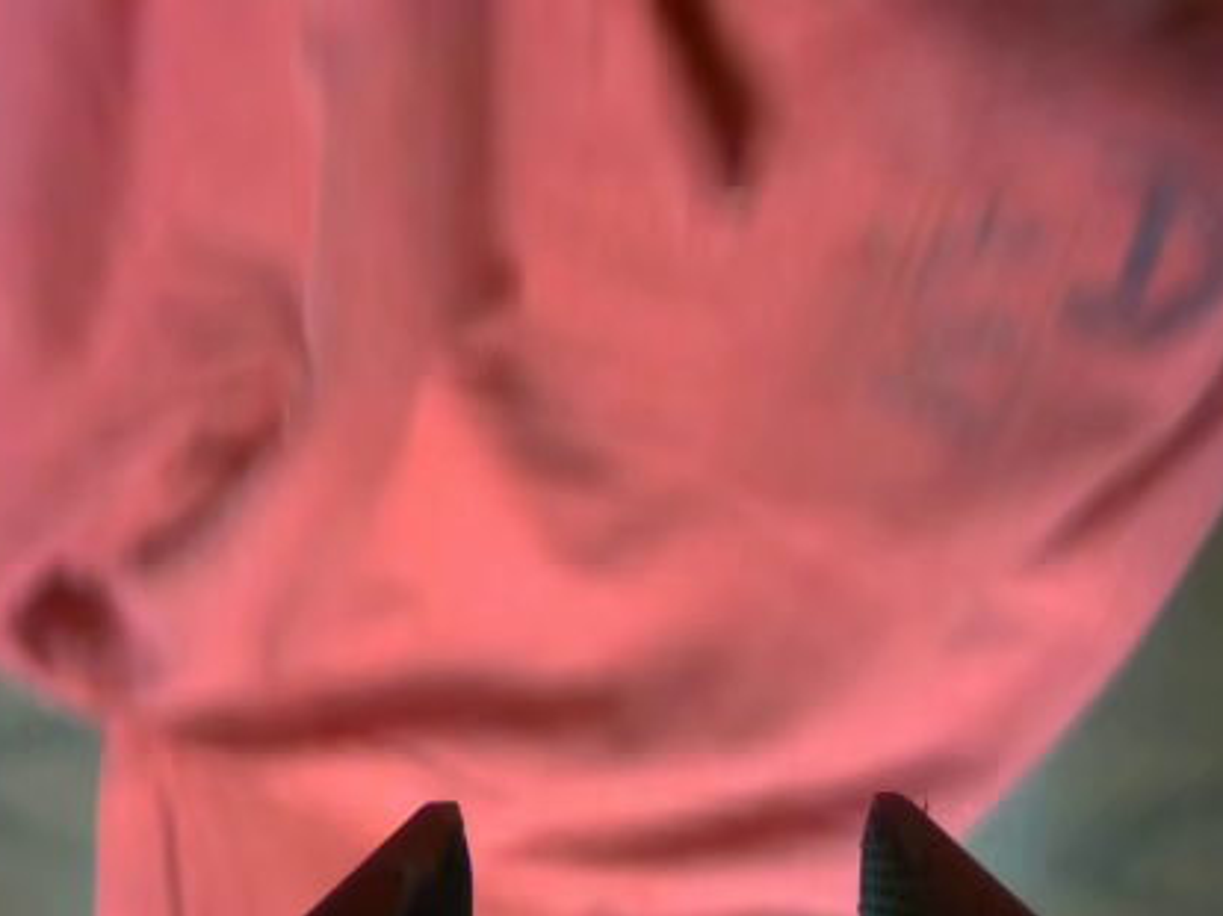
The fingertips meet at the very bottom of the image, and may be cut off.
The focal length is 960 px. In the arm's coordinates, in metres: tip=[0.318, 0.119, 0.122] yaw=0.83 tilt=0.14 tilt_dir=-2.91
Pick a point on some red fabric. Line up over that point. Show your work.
Red fabric: at (571, 468)
Spot straight below the gripper: (727, 478)
Offset right in the image ≈ -0.037 m
Offset up in the image ≈ 0.002 m
Image right, in the arm's axes = (cos(yaw), sin(yaw)) = (cos(0.83), sin(0.83)) = (0.675, 0.738)
Image up, in the arm's axes = (-sin(yaw), cos(yaw)) = (-0.738, 0.675)
Move = offset right * image right + offset up * image up = -0.037 * (0.675, 0.738) + 0.002 * (-0.738, 0.675) = (-0.026, -0.026) m
Target = tip + move = (0.318, 0.119) + (-0.026, -0.026) = (0.292, 0.093) m
Distance to move = sqrt((-0.026)^2 + (-0.026)^2) = 0.037 m
Already lined up (within 0.02 m)? 0.037 >= 0.02, so no
